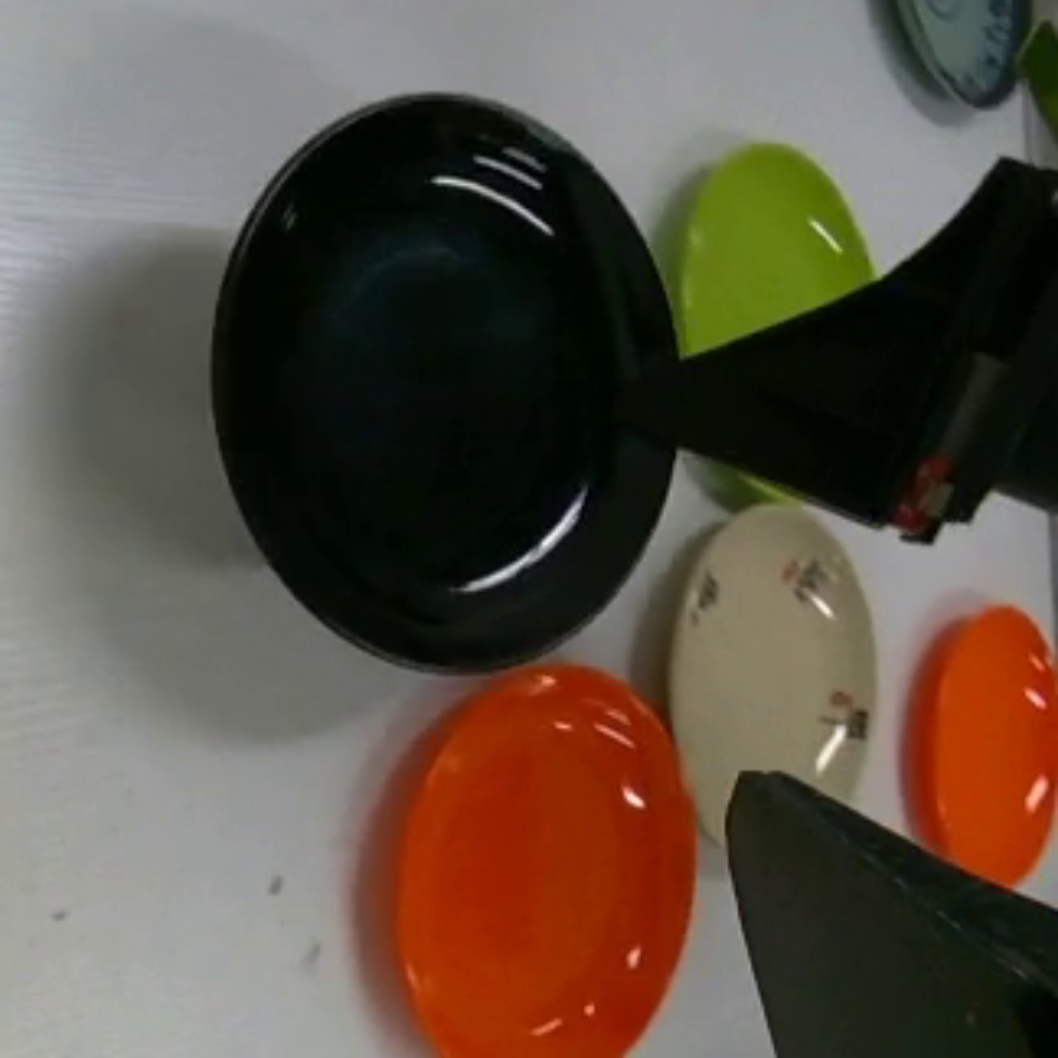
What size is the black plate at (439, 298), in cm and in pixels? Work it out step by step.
Real size ~ 14.8 cm
Edges: (435, 666), (451, 98)
Apparent size = sqrt((451 - 435)**2 + (666 - 98)**2) = 568 px
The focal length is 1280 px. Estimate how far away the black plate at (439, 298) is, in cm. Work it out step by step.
Distance = focal length * real size / apparent size = 1280 * 14.8 / 568 = 33.4 cm
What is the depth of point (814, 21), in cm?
58.0
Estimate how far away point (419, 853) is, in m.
0.410
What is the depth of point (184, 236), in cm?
36.3
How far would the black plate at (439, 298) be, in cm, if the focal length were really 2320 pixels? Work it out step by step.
Distance = focal length * real size / apparent size = 2320 * 14.8 / 568 = 60.5 cm
